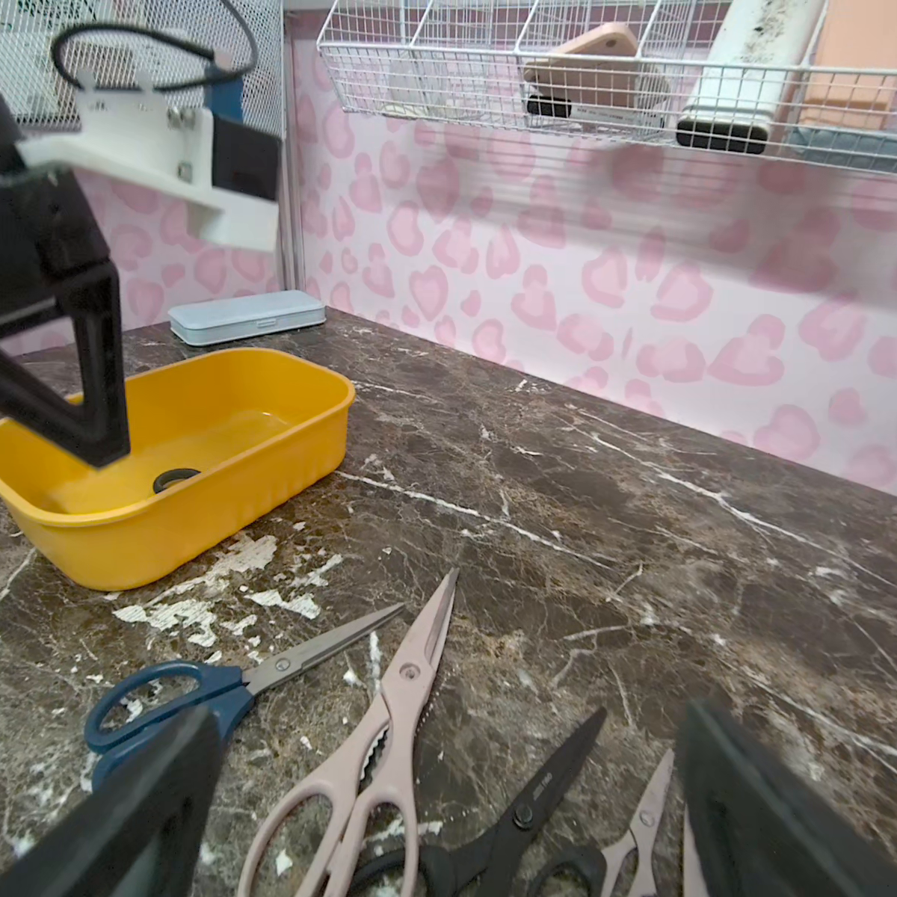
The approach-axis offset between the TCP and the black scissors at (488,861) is 55 mm.
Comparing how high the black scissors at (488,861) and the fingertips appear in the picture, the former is lower.
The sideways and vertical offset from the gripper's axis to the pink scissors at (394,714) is 25 mm to the left and 137 mm down.
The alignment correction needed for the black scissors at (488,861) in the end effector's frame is 19 mm to the right and 152 mm down.
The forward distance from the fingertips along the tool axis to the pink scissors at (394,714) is 108 mm.
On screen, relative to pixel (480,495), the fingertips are lower.
